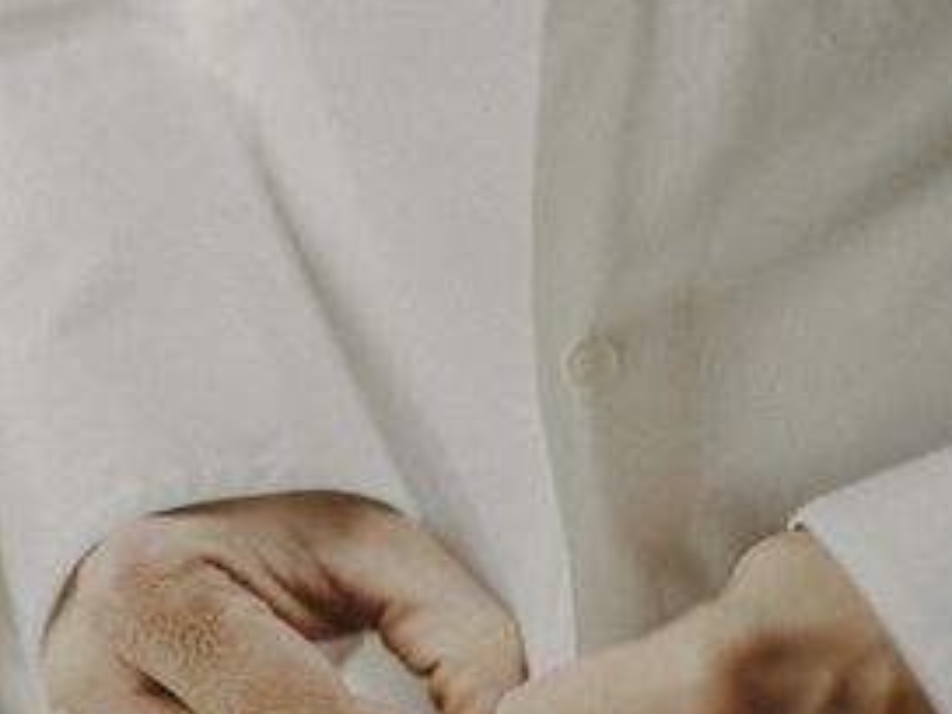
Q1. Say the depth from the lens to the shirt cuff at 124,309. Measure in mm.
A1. 610

